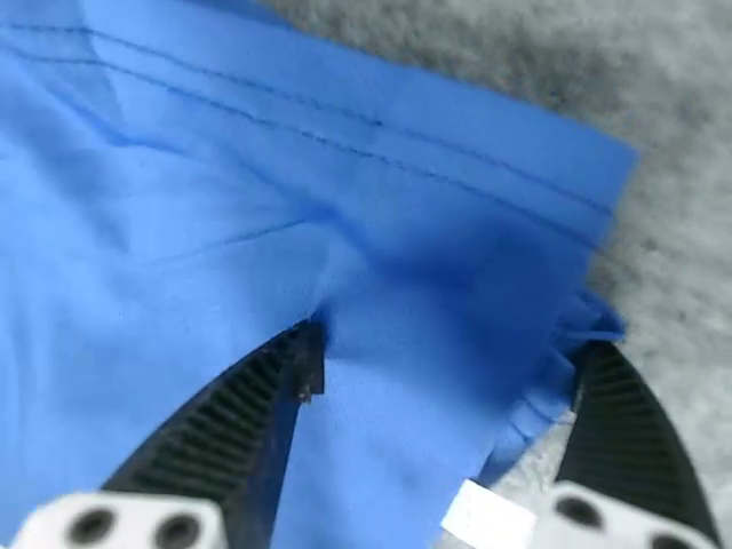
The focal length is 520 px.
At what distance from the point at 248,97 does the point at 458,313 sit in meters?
0.07

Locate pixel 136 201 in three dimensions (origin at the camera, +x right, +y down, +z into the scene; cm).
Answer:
(-5.8, -1.7, 13.5)

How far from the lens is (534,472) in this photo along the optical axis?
120mm

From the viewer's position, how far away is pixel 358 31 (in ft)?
0.34

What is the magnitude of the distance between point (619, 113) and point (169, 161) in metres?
0.10

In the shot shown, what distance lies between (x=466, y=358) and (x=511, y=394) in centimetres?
1.2

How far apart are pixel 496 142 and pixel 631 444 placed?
57 millimetres

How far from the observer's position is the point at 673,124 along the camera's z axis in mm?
90

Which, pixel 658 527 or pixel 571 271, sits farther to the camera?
pixel 571 271

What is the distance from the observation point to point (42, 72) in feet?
0.44

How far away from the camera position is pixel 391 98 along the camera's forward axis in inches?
4.15

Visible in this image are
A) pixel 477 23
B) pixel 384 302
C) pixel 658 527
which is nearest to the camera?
pixel 658 527

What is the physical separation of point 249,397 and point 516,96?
0.08 m

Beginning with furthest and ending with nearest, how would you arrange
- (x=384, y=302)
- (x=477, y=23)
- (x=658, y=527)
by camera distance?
(x=384, y=302), (x=477, y=23), (x=658, y=527)

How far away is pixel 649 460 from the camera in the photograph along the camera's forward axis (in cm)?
7.9

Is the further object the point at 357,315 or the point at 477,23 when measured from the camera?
the point at 357,315

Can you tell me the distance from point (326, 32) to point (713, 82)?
72 millimetres

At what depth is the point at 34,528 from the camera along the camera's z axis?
2.78 inches

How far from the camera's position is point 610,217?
0.10 meters

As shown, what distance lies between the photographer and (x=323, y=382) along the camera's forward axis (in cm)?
12.4

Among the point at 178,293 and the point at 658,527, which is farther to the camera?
the point at 178,293

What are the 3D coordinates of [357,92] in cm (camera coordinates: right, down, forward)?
(0.0, -3.6, 10.7)

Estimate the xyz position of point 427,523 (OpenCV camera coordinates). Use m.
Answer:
(0.017, 0.063, 0.129)
